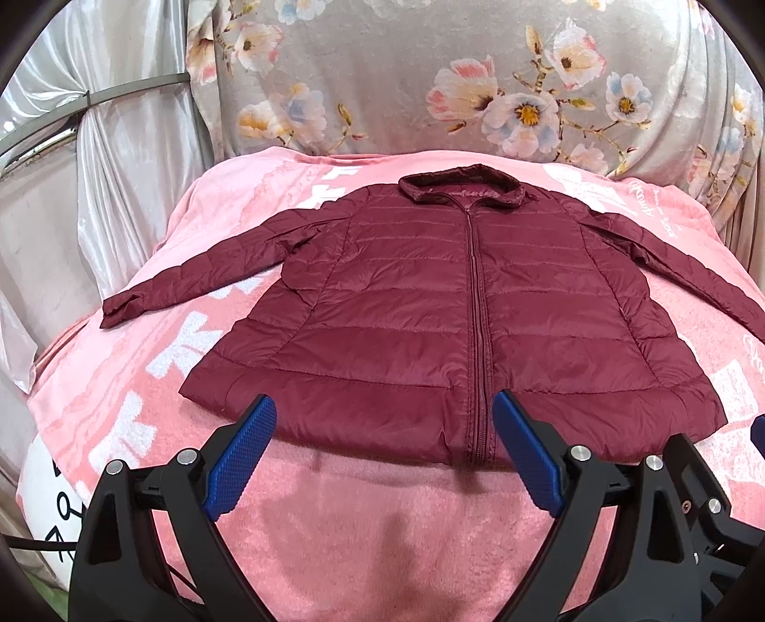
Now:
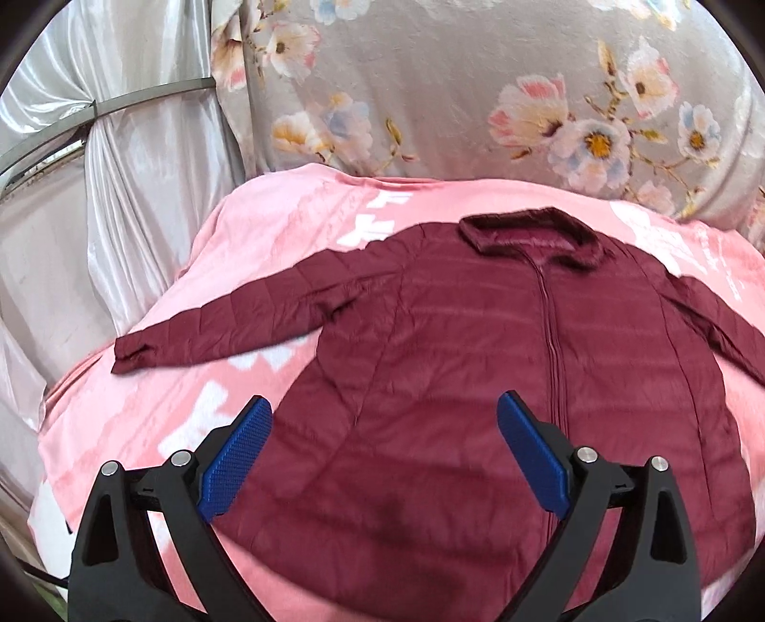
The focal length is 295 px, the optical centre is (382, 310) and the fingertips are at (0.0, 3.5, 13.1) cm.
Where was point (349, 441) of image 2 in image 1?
[306, 323]
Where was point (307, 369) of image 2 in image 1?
[273, 286]
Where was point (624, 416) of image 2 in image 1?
[539, 295]
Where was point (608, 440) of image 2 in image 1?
[523, 310]
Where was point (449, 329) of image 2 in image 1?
[386, 248]
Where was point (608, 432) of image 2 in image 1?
[523, 306]
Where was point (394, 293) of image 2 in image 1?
[342, 231]
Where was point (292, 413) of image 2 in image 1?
[261, 312]
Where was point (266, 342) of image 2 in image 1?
[239, 276]
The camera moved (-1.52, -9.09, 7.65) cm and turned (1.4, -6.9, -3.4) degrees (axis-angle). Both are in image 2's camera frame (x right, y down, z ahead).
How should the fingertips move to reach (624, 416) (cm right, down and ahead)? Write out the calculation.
Match in image 1: (539, 295)
Lens distortion: too large to triangulate
Estimated depth ≈ 17.9 cm
Right of the camera ≈ 21.1 cm
Down from the camera ≈ 9.2 cm
Offset = (right, down, depth) − fingertips = (21.1, 9.2, 17.9) − (0.0, 3.5, 13.1) = (21.1, 5.7, 4.8) cm
If I closed now, would that point be between the fingertips? no
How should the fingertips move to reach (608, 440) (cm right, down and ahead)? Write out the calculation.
Match in image 1: (523, 310)
Lens distortion: too large to triangulate
Estimated depth ≈ 16.8 cm
Right of the camera ≈ 18.3 cm
Down from the camera ≈ 10.5 cm
Offset = (right, down, depth) − fingertips = (18.3, 10.5, 16.8) − (0.0, 3.5, 13.1) = (18.3, 7.0, 3.7) cm
If I closed now, would that point be between the fingertips? no
